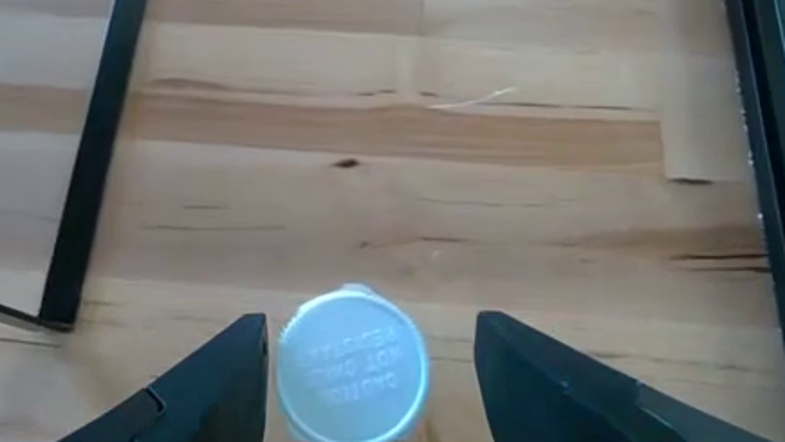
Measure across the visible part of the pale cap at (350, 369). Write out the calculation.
True span ≈ 2.5 cm
Edges: (278, 369), (428, 369)
Span in the image = 428 − 278 = 150 px
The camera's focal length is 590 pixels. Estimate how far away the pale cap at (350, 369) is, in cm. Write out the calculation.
Depth = focal length × true span / span in the image = 590 × 2.5 / 150 = 9.8 cm
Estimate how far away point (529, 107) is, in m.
0.186
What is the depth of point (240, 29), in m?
0.199
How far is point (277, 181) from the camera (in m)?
0.180
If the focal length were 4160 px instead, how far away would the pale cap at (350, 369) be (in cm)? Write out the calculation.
Depth = focal length × true span / span in the image = 4160 × 2.5 / 150 = 69.3 cm
